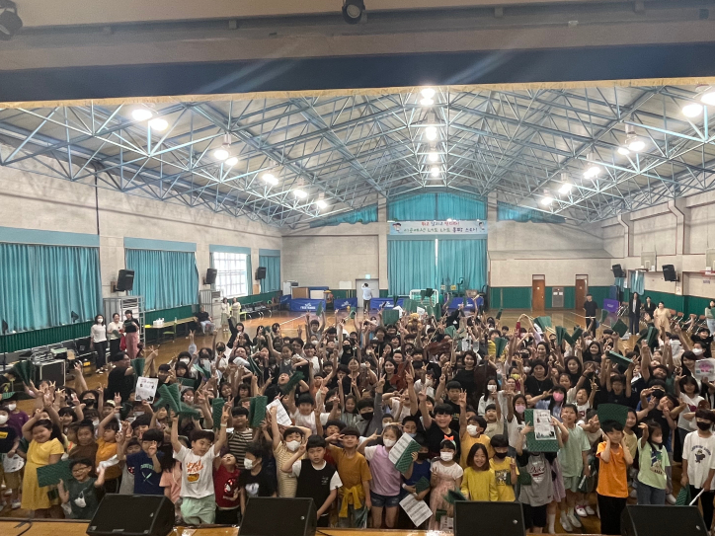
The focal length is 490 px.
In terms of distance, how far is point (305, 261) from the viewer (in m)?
27.1

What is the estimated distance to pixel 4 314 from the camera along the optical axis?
36.9 ft

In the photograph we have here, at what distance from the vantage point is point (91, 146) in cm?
1292

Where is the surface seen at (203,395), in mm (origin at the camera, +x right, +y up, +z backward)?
(-1652, -1407, -5497)

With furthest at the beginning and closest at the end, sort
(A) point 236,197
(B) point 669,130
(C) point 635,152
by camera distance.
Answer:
(A) point 236,197
(C) point 635,152
(B) point 669,130

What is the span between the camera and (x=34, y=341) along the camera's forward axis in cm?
1172

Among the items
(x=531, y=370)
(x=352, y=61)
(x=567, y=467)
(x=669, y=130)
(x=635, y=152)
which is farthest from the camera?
(x=635, y=152)

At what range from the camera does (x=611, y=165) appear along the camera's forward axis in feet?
44.6

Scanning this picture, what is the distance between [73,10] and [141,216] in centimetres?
1471

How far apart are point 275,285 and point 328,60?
2408cm

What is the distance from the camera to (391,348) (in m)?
7.37

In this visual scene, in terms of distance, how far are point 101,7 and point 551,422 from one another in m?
3.91

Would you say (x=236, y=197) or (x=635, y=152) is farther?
(x=236, y=197)

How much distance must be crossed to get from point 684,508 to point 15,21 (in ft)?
13.4

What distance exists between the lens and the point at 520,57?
232cm

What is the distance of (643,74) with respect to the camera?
225 cm

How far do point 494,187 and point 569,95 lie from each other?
1302cm

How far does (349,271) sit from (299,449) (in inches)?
886

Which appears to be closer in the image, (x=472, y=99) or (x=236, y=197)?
(x=472, y=99)

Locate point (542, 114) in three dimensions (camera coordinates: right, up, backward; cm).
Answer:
(512, 421, -1312)

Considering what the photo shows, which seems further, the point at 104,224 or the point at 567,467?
the point at 104,224

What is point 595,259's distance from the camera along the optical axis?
78.4ft

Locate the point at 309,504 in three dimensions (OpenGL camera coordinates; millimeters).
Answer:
(-277, -1421, -2896)
